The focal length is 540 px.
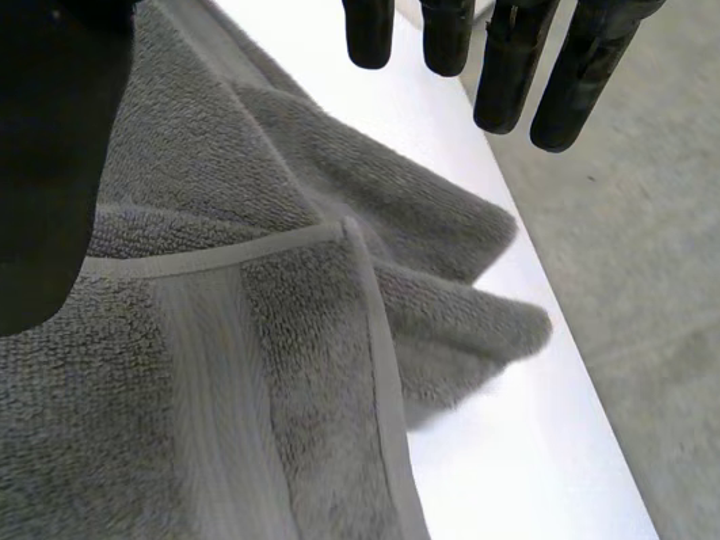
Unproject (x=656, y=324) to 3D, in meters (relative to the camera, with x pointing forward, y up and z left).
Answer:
(0.585, -0.059, -0.321)

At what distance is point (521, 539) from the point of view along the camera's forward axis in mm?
381

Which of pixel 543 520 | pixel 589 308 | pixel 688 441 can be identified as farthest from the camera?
pixel 589 308

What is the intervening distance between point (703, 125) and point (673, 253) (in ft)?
0.484

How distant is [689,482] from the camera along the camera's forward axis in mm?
532

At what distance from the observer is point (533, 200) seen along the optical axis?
0.724m

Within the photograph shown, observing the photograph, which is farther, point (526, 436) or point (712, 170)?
point (712, 170)

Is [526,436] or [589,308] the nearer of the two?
[526,436]

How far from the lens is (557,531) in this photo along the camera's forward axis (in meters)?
0.420

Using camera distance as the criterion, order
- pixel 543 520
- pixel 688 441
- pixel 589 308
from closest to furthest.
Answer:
pixel 543 520 < pixel 688 441 < pixel 589 308

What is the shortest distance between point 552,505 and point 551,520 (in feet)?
0.048

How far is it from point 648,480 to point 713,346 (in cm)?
15.2

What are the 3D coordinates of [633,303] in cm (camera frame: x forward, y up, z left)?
(60.7, -3.7, -30.7)

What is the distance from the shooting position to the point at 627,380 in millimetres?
592

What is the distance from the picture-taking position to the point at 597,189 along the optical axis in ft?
2.189

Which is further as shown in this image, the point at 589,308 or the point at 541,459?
the point at 589,308

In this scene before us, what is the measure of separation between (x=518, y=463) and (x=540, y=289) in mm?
273

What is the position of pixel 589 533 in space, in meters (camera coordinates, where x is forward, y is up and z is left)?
(0.450, -0.220, -0.190)

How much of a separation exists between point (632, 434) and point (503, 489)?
256 mm

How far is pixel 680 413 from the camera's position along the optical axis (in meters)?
0.551

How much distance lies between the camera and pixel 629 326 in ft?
1.983

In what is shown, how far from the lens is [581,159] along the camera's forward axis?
0.691 m

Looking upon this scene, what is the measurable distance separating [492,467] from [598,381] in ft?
0.895
